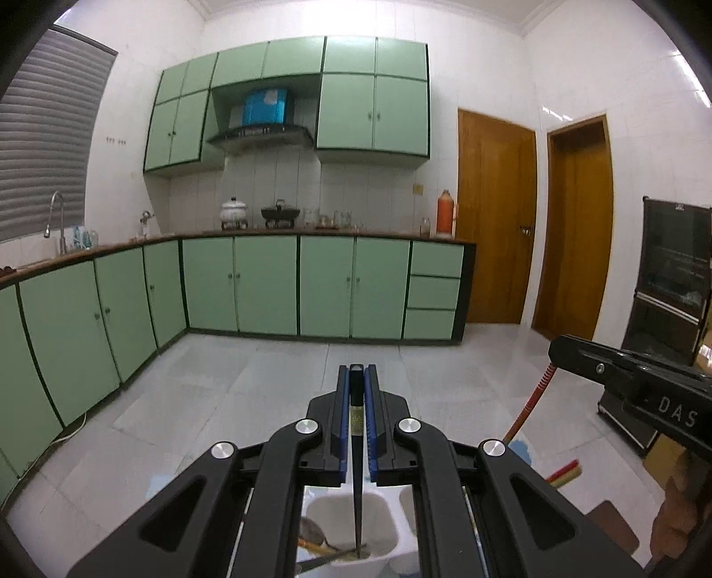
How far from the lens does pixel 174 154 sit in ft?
5.20

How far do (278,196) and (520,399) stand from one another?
232.1 cm

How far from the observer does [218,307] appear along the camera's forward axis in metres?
1.86

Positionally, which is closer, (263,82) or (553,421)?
(553,421)

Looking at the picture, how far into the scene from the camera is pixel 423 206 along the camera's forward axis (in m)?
2.18

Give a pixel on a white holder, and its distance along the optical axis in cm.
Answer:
(382,511), 18.1 cm

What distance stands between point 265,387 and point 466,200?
215.2 centimetres

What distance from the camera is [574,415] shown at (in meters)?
1.07

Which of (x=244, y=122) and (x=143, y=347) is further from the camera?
(x=244, y=122)

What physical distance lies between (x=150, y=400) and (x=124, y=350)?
1.087 feet

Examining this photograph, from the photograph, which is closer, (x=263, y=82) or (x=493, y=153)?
(x=263, y=82)

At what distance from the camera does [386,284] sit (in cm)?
180.9

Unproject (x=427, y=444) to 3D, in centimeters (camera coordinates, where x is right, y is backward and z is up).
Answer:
(2.1, -6.8, -4.1)

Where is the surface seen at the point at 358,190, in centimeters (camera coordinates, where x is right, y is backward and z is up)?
(2.2, -213.3, 92.8)

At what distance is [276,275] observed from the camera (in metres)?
1.79

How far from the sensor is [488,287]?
94.13 inches

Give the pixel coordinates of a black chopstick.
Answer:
(357, 466)

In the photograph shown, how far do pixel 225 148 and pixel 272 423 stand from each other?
2.03 meters

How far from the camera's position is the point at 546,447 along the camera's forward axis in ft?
2.95

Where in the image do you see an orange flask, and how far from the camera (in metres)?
(443, 212), 1.823 metres
